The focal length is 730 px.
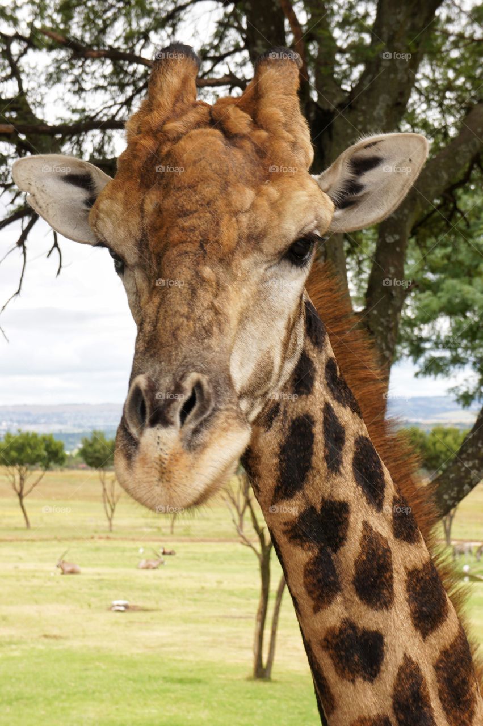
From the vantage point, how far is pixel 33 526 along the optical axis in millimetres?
44938

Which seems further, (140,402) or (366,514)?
(366,514)

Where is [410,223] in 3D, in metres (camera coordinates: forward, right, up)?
(8.27, 1.93, 1.59)

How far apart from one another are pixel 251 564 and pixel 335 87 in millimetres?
30255

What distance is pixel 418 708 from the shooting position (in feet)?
9.86

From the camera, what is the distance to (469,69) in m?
10.1

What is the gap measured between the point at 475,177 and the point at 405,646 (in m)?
10.8

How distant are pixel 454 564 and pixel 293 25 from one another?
5.43 meters

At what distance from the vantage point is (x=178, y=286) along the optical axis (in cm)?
257

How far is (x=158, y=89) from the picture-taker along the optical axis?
3.23 metres

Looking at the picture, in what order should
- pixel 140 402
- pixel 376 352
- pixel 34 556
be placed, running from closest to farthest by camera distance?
pixel 140 402 → pixel 376 352 → pixel 34 556

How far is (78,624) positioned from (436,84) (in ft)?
67.1

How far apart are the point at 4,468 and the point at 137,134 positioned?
39291mm

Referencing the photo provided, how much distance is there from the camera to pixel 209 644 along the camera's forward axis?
2188 cm

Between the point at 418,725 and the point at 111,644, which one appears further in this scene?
the point at 111,644

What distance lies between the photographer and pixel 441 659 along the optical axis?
10.3 ft

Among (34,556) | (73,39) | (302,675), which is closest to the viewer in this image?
(73,39)

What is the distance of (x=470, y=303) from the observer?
19016 mm

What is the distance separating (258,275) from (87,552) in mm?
34792

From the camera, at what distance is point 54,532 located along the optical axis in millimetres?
42156

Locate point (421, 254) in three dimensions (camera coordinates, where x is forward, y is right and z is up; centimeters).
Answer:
(1343, 334, 200)

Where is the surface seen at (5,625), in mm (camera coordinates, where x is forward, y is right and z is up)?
(23625, -7680, -8538)

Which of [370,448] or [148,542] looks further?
[148,542]
